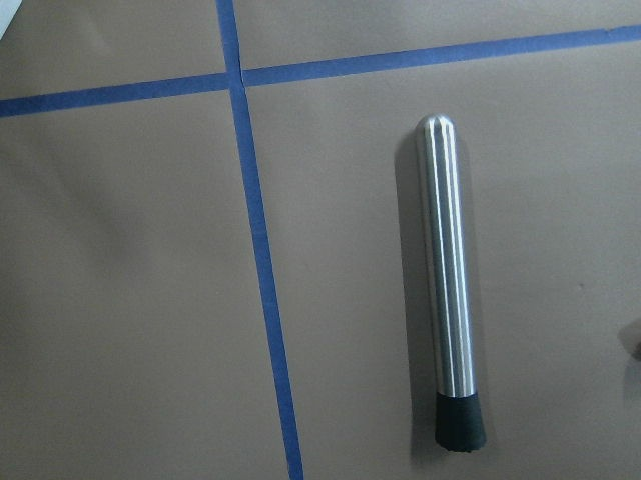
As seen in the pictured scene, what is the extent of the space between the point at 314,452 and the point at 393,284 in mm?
124

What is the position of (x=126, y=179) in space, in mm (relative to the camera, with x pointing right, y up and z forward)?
(-117, 38, 281)

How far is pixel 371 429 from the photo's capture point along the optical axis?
312 millimetres

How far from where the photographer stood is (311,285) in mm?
297

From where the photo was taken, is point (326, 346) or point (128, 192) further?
point (326, 346)

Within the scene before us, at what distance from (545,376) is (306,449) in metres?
0.169

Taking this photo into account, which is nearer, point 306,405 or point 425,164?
point 425,164

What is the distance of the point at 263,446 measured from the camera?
0.308 meters

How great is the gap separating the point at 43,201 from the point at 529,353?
12.76 inches

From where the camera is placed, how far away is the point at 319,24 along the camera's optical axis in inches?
10.96

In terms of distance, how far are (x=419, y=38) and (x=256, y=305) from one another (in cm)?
19.3

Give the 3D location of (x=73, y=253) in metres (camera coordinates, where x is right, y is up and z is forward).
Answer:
(-0.151, -0.007, 0.284)

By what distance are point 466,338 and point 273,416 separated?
13.4cm

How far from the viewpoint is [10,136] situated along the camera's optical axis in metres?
0.273

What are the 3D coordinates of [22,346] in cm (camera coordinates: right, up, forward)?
(-18.5, -6.4, 28.8)

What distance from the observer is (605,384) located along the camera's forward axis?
32.1cm

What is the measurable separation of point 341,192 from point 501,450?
0.210 meters

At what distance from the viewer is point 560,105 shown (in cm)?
29.5

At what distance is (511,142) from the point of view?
295 millimetres

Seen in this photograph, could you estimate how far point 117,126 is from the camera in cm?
27.7

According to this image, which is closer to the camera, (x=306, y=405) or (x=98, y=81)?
(x=98, y=81)
